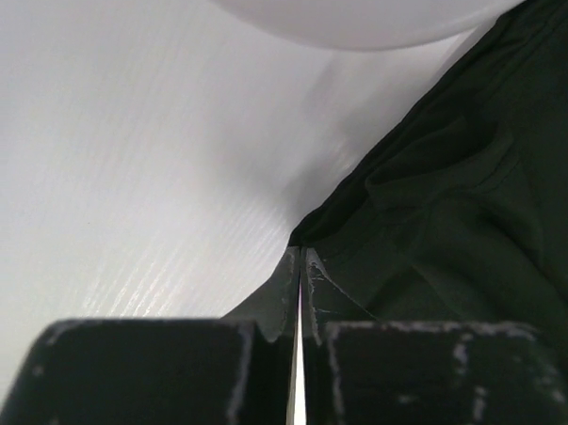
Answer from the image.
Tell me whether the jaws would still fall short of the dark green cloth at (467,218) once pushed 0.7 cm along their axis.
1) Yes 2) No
1
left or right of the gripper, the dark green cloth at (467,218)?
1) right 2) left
1
